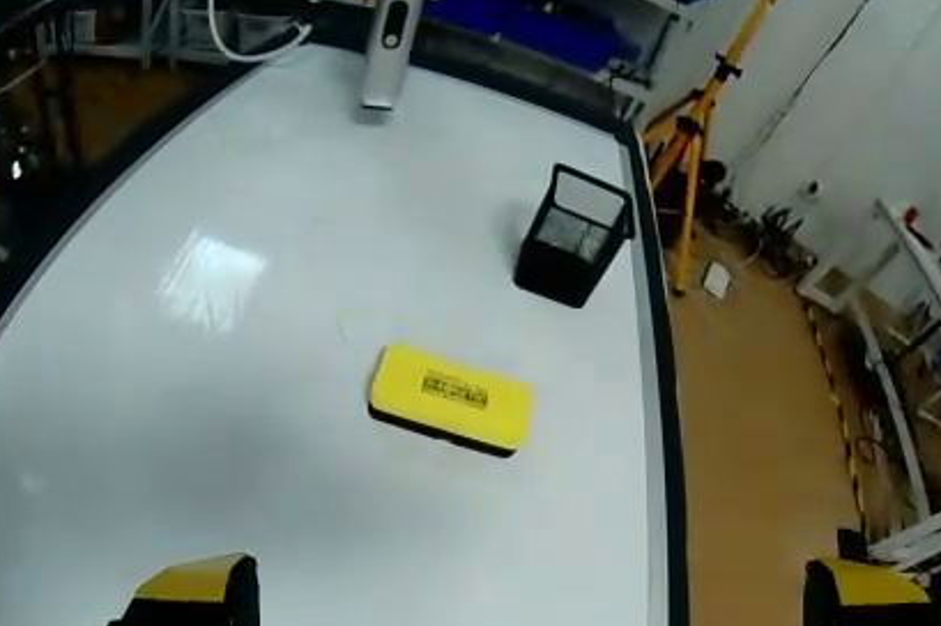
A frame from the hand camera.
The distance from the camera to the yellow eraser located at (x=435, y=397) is 0.327 m.
